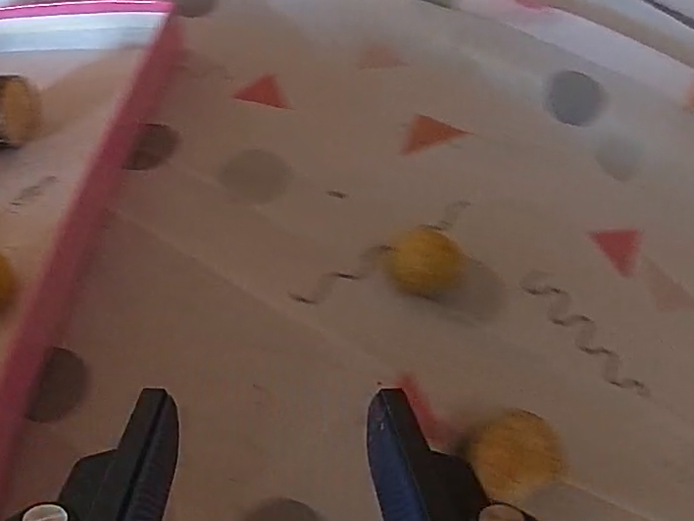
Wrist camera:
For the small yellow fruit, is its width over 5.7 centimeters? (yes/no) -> no
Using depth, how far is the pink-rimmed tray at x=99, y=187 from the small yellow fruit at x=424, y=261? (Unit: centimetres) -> About 13.5 centimeters, straight-line.
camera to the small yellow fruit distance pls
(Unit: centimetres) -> Estimated at 21.9 centimeters.
